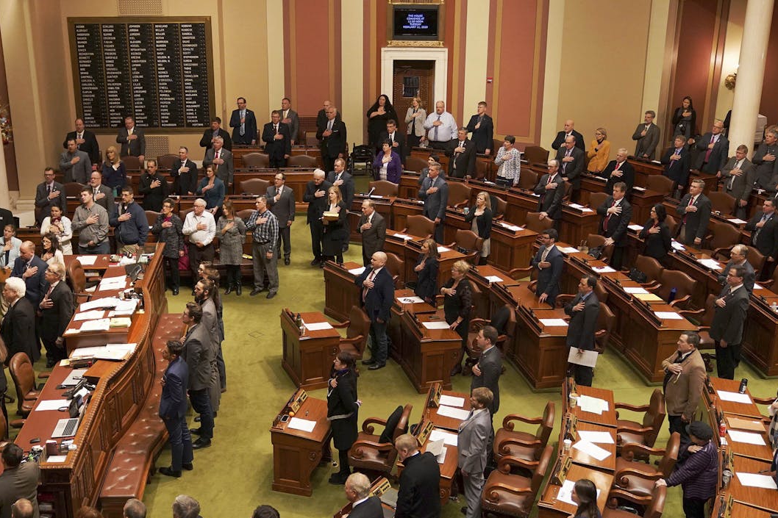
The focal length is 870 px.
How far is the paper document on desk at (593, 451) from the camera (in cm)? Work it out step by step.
Endpoints: (577, 442), (606, 457)
Physical size: about 29.7 cm
Size in pixels = sqrt((606 - 577)^2 + (457 - 442)^2) = 33 px
Distance = focal length * physical size / size in pixels = 870 * 29.7 / 33 = 783.0 cm
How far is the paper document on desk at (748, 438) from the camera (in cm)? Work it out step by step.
Endpoints: (727, 434), (765, 440)
Physical size: about 34.9 cm
Size in pixels = sqrt((765 - 727)^2 + (440 - 434)^2) = 38 px
Distance = focal length * physical size / size in pixels = 870 * 34.9 / 38 = 799.0 cm
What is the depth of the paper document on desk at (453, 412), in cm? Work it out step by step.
Endpoints: (437, 409), (468, 416)
Physical size: about 30.6 cm
Size in pixels = sqrt((468 - 437)^2 + (416 - 409)^2) = 32 px
Distance = focal length * physical size / size in pixels = 870 * 30.6 / 32 = 831.9 cm
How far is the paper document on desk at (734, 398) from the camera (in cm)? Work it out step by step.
Endpoints: (717, 395), (751, 399)
Physical size: about 33.9 cm
Size in pixels = sqrt((751 - 717)^2 + (399 - 395)^2) = 34 px
Distance = focal length * physical size / size in pixels = 870 * 33.9 / 34 = 867.4 cm
